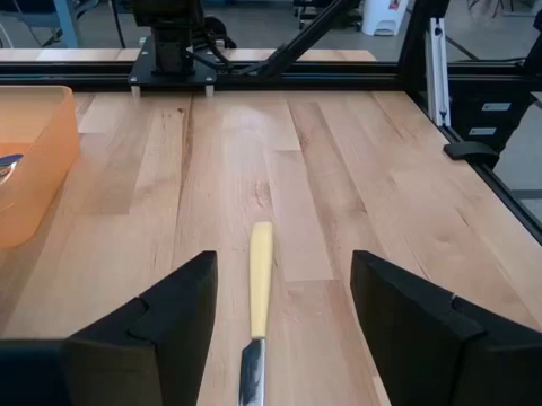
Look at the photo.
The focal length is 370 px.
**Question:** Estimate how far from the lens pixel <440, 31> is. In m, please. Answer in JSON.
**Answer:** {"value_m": 0.504}

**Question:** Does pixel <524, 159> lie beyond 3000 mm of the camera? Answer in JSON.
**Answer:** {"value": false}

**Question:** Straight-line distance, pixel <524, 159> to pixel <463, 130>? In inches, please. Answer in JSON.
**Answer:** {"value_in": 62.9}

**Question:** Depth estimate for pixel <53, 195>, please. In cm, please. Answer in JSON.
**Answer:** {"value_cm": 34.3}

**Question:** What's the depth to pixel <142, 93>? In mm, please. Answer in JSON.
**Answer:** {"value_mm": 520}

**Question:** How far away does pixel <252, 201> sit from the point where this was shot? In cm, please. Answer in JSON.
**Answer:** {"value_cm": 36.0}

